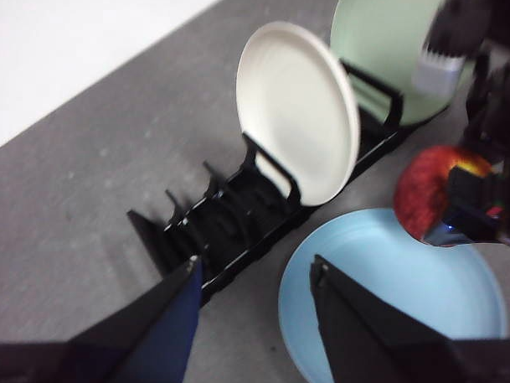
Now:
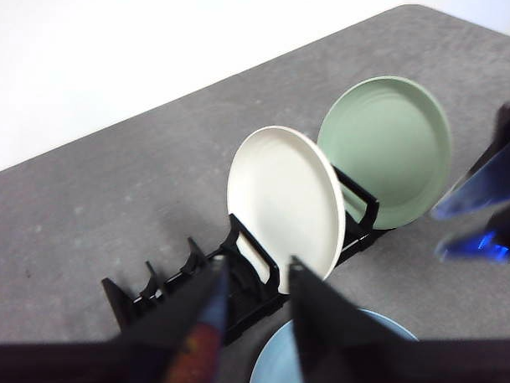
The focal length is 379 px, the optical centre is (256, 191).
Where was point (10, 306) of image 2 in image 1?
[57, 247]
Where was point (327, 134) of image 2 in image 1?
[341, 28]
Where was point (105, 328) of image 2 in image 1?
[143, 257]
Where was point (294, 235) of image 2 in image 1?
[310, 144]
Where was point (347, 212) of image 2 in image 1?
[371, 112]
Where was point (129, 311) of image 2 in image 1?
[159, 239]
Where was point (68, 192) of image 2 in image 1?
[92, 137]
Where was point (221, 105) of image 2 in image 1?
[228, 21]
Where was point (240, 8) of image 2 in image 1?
out of view
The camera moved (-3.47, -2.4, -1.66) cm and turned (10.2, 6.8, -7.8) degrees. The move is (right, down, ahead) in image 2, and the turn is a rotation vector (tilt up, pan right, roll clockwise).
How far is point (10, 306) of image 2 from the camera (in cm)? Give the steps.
In image 1: (57, 247)
Lens distortion: small
Without the rotation = (57, 247) rotated by (-10.2, -6.8, 7.8) degrees = (-25, 291)
Disparity in x = -25 - 10 = -35 px
Pixels from centre = -25 - 256 = -281 px
Depth = (focal length · move right - pixels from centre · move ahead) / disparity = (379 · (-3.47) - (-281) · (-1.66)) / (-35) = (-1315.13 - 466.46) / (-35) = -1781.59 / (-35) = 50.9 cm
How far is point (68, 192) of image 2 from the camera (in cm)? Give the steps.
In image 1: (92, 137)
Lens distortion: small
Without the rotation = (92, 137) rotated by (-10.2, -6.8, 7.8) degrees = (43, 178)
Disparity in x = 43 - 68 = -25 px
Pixels from centre = 43 - 256 = -213 px
Depth = (focal length · move right - pixels from centre · move ahead) / disparity = (379 · (-3.47) - (-213) · (-1.66)) / (-25) = (-1315.13 - 353.58) / (-25) = -1668.71 / (-25) = 66.7 cm
